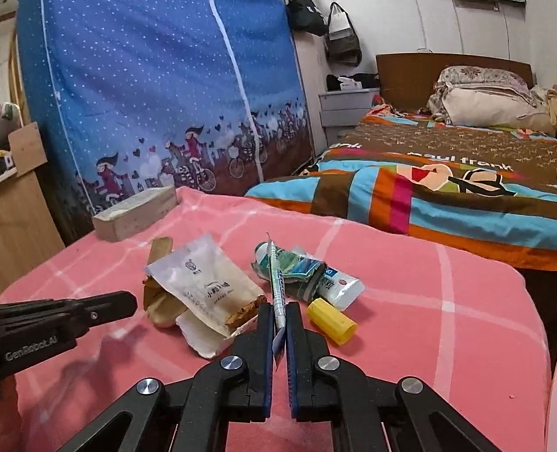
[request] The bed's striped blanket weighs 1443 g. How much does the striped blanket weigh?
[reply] The striped blanket weighs 1443 g.
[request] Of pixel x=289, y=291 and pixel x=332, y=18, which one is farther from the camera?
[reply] Of pixel x=332, y=18 and pixel x=289, y=291, the more remote from the camera is pixel x=332, y=18.
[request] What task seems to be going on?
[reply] Picking up small items or litter
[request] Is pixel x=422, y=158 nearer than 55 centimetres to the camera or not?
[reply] no
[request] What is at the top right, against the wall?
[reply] A bed
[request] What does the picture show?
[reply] A black gripper reaches toward a small pile of wrappers, a crumpled tube and a yellow piece on a pink-covered surface, with a blue curtain and a colorful bed behind.
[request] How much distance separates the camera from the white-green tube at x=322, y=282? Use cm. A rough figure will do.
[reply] From where the picture was taken, the white-green tube at x=322, y=282 is about 17 centimetres away.
